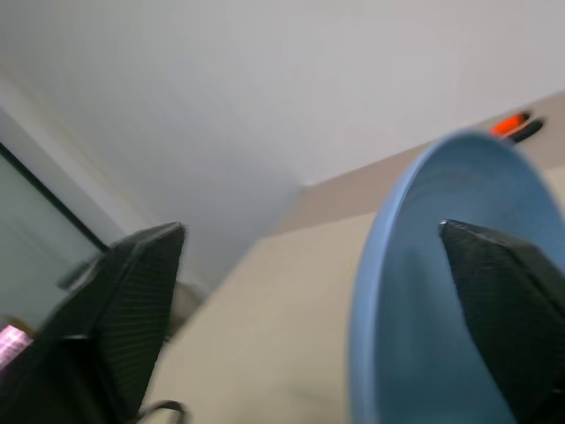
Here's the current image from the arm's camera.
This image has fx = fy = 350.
(1) Checking: how far is the spot at pixel (117, 15) from my camera right now? No need to be exact.
Solution: About 842 millimetres.
(2) What is the depth value of the spot at pixel (480, 259)? No need to be exact.
Solution: About 82 millimetres.
(3) Is the spot at pixel (544, 266) further back in the scene than the spot at pixel (118, 30)? Answer yes or no.
Solution: No.
(4) Estimate, in the real 3D scene, the distance from the spot at pixel (131, 240) to the spot at pixel (117, 15). No need to be exact.
Solution: About 974 millimetres.
(5) what's the real distance the spot at pixel (480, 259) to the spot at pixel (154, 53)
No need to be exact.
Solution: About 951 millimetres.
(6) What's the range from the camera to the spot at pixel (154, 53)? No need to be exact.
Solution: About 864 millimetres.
(7) Can you tell how far the spot at pixel (131, 240) is from the camera? No need to be exact.
Solution: About 77 millimetres.
